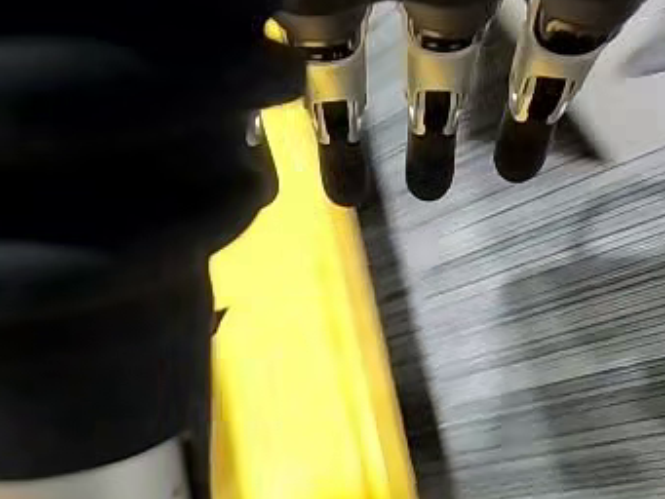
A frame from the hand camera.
I'm trying to tell which is farther from the camera, point (439, 78) or the grey carpet floor at (623, 383).

the grey carpet floor at (623, 383)

Tell me the distance from the viewpoint to point (312, 299). [cm]

approx. 48.1 cm

For this image, determine the depth of point (554, 400). [cm]

approx. 55.3 cm

